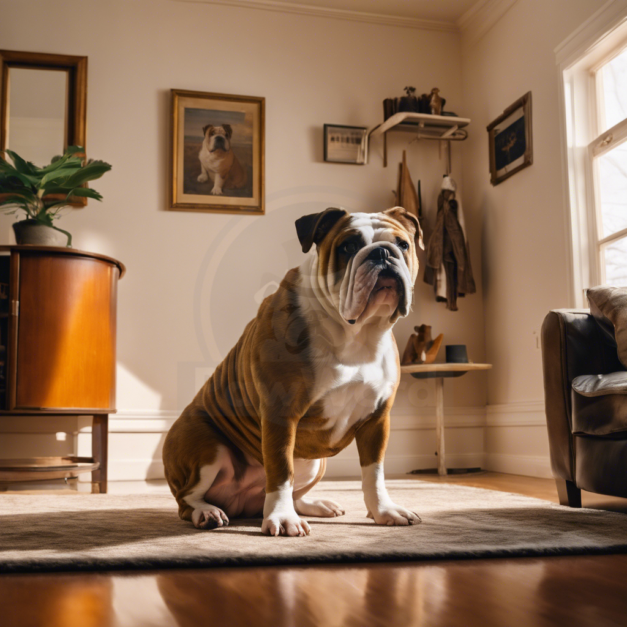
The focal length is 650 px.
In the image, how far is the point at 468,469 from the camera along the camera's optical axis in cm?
404

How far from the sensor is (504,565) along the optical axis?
119 centimetres

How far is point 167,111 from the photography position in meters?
4.08

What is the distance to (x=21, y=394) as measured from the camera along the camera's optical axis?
2980 millimetres

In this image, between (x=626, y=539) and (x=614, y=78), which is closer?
(x=626, y=539)

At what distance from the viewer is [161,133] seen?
406 centimetres

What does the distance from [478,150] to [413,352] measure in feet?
4.74

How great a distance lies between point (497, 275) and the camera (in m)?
4.13

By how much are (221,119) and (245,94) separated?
0.79 feet

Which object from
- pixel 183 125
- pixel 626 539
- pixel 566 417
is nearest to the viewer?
pixel 626 539

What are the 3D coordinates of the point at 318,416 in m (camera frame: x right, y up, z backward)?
(0.01, -0.25, -1.60)

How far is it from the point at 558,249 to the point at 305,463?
2248mm

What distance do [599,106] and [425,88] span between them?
4.76ft

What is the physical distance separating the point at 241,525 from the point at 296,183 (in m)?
2.90

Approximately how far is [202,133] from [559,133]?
6.87 ft

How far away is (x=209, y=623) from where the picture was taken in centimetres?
86

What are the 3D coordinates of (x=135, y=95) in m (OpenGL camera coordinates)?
(-1.10, 1.35, -4.05)

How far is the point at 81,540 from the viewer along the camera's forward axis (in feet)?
4.72

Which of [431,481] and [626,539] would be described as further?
[431,481]

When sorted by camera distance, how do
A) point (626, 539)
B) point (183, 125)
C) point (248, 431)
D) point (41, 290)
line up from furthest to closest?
point (183, 125)
point (41, 290)
point (248, 431)
point (626, 539)

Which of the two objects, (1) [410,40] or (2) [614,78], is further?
(1) [410,40]

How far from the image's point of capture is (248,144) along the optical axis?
415cm

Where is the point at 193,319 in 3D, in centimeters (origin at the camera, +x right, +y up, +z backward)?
(-73, -4, -399)
